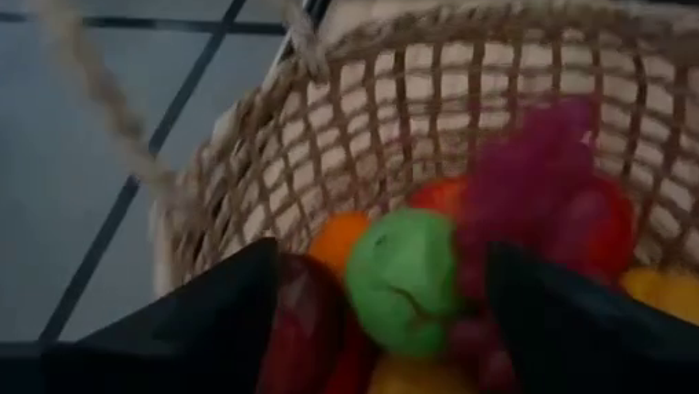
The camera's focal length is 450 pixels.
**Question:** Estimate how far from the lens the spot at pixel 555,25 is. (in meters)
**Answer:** 0.232 m from the camera.

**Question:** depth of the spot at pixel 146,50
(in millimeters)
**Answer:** Approximately 2275 mm.

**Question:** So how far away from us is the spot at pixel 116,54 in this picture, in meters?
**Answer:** 2.326 m from the camera.

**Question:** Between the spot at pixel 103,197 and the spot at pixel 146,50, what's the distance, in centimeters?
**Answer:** roughly 87.6 cm

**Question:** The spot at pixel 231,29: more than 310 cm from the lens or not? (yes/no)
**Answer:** no

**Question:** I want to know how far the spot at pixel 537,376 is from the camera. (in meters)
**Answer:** The depth is 0.086 m.

